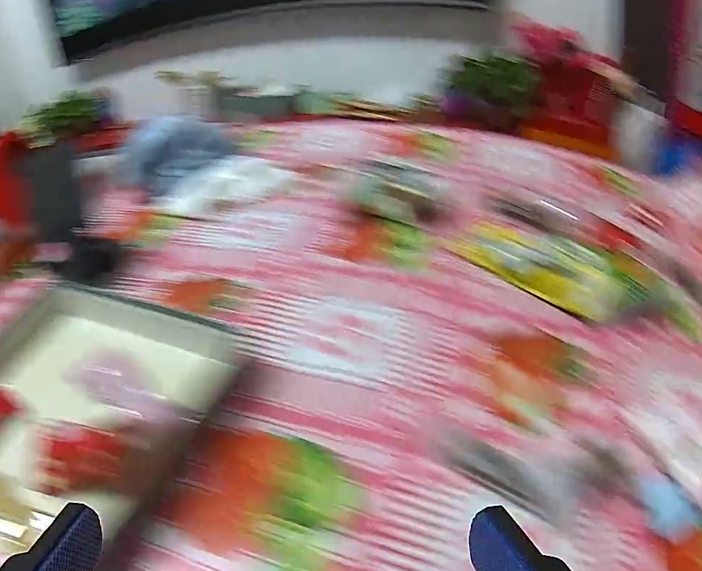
Q1. In terms of distance from the camera, does the desk at pixel x=424, y=348 exceed the spot at x=477, y=267? (Y/N)
A1. N

Q2. Please tell me the depth of the spot at x=269, y=509 as seen from the camera.
A2. 195 millimeters or so.

Q3. What's the distance from my viewpoint to the spot at x=100, y=45?
A3. Somewhere near 1562 millimeters.

Q4. What's the camera's distance to the spot at x=421, y=219?
A4. Estimated at 414 millimeters.

Q5. Range to the spot at x=360, y=101?
A5. Close to 1468 millimeters.

